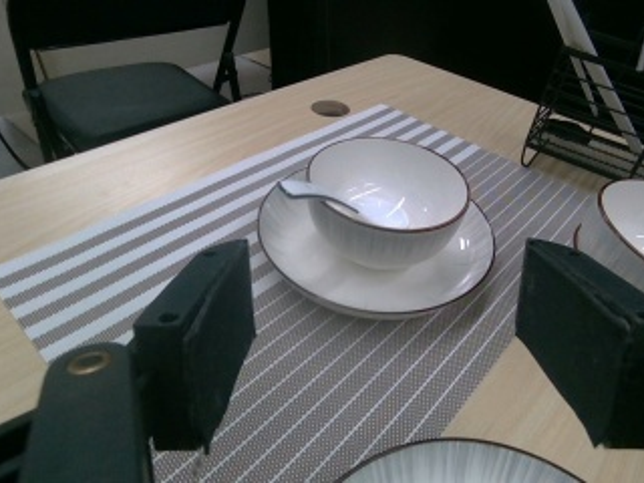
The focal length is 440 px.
Prompt: camera to the spot at (399, 59) distance pls
Use inches.
Response: About 28.0 inches.

Prompt: camera to the spot at (210, 357) distance pls
Use inches.
Response: About 3.0 inches.

Prompt: camera to the spot at (636, 455) distance pls
Use inches.
Response: About 9.4 inches.

Prompt: camera to the spot at (87, 129) distance pls
Use inches.
Response: About 36.2 inches.

Prompt: camera to the spot at (415, 174) distance pls
Use inches.
Response: About 13.5 inches.

Prompt: camera to the spot at (550, 129) distance pls
Use inches.
Response: About 19.6 inches.

Prompt: Distance between the spot at (415, 174) and the spot at (636, 455) please
Use inches.
Response: My estimate is 9.1 inches.

Prompt: Please compute the straight-line distance between the spot at (399, 59) and the spot at (210, 357). Use inches.
Response: Looks like 28.6 inches.

